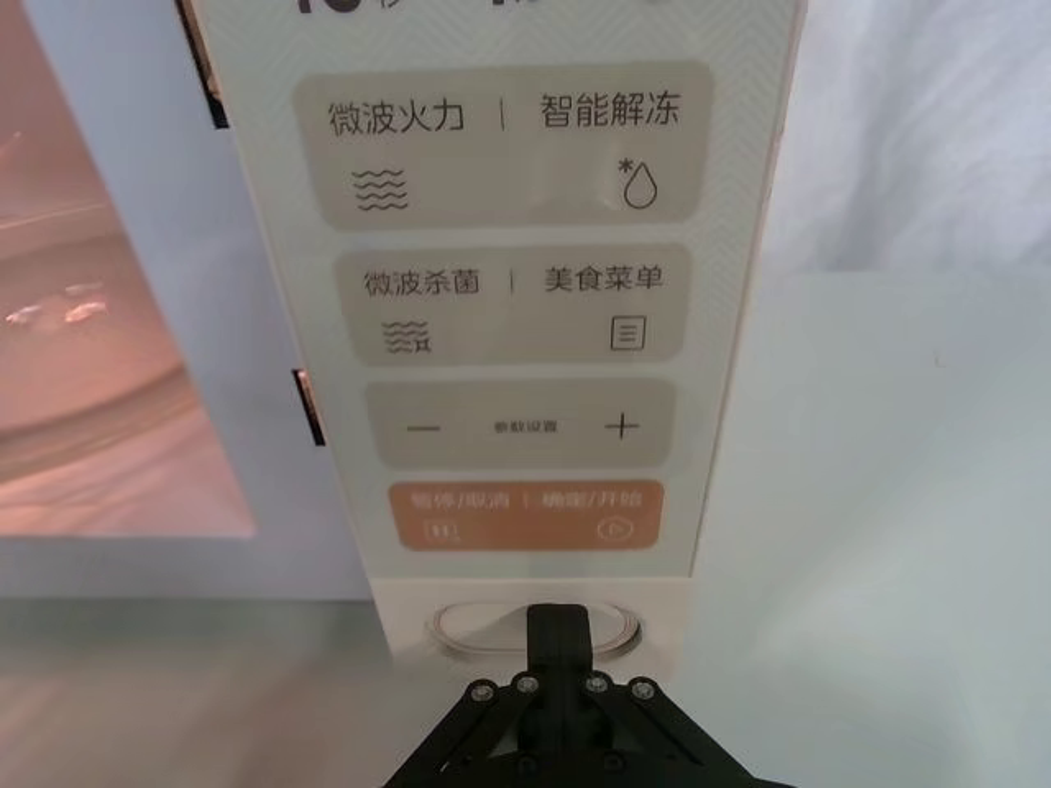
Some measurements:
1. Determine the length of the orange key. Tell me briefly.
Around 5.9 centimeters long.
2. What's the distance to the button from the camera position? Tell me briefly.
About 17.2 centimeters from the camera.
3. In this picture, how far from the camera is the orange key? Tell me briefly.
About 14.2 centimeters from the camera.
